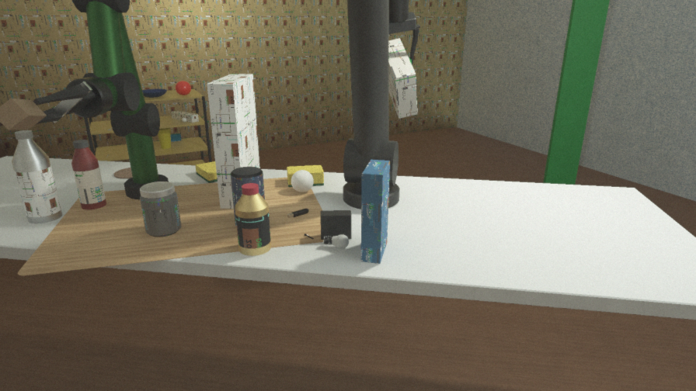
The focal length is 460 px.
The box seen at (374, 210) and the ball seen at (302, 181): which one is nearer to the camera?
the box
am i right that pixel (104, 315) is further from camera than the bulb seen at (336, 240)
yep
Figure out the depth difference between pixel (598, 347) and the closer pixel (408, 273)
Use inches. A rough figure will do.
35 inches
